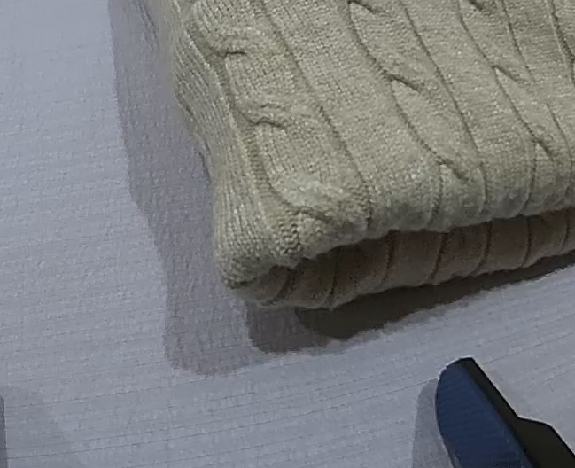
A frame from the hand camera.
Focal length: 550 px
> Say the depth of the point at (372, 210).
approximately 10.2 centimetres
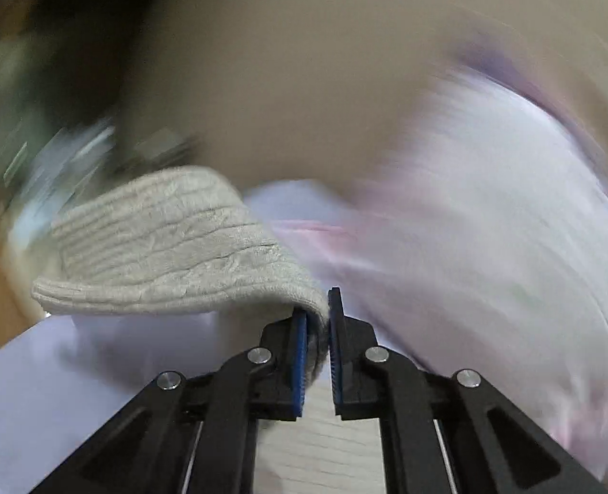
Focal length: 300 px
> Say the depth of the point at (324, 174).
approximately 42.2 centimetres
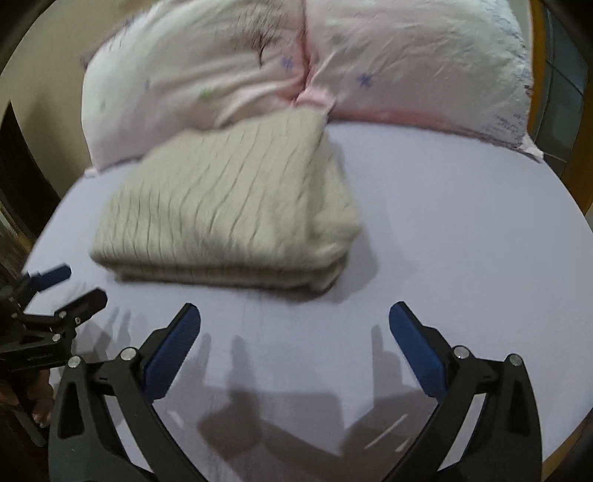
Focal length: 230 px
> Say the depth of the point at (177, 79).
approximately 22.2 centimetres
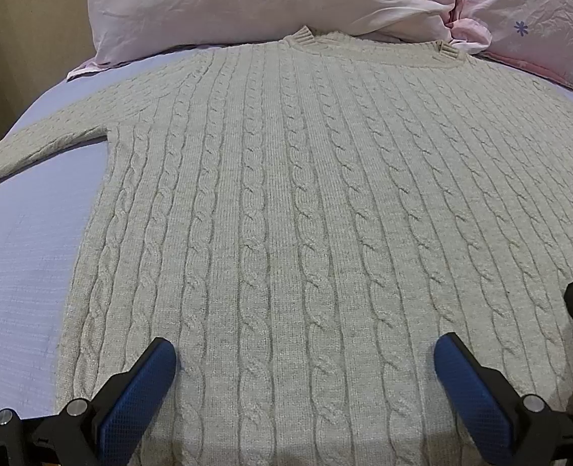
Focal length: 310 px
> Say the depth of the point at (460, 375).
approximately 7.7 centimetres
